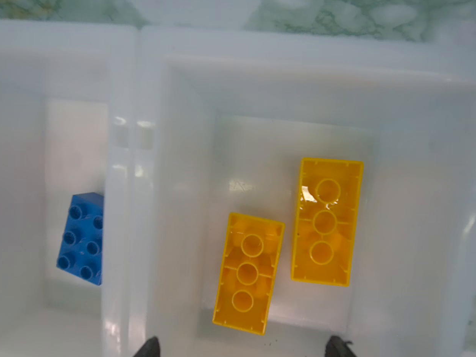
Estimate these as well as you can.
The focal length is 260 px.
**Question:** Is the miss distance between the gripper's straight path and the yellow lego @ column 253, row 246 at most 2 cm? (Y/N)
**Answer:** Y

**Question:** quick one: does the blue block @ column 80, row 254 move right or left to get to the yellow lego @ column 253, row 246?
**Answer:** right

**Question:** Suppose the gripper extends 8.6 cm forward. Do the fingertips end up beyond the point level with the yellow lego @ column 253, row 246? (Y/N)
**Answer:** Y

